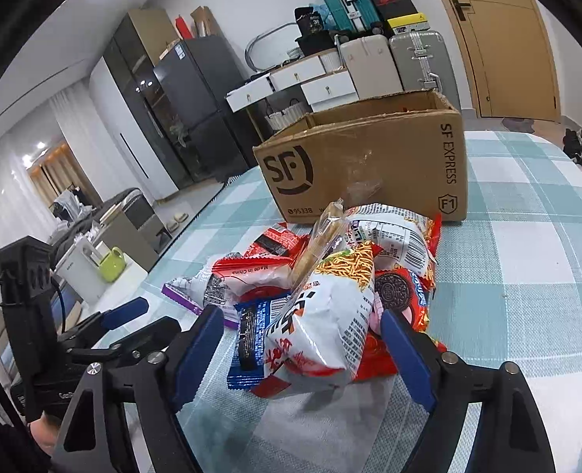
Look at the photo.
Distance between the spot at pixel x=313, y=399 and the spot at pixel x=236, y=151 please
[cm] 239.8 centimetres.
distance the spot at pixel x=356, y=425 and the spot at pixel x=454, y=241
[cm] 18.9 centimetres.
Now find how far the spot at pixel x=365, y=226 is from the spot at pixel x=258, y=443. [cm] 19.5 centimetres.
Looking at this photo, what's the depth of the spot at pixel x=400, y=308? [cm] 14.3 centimetres.
The spot at pixel x=313, y=399 farther than the spot at pixel x=356, y=425 by? [cm] 2.8 centimetres.
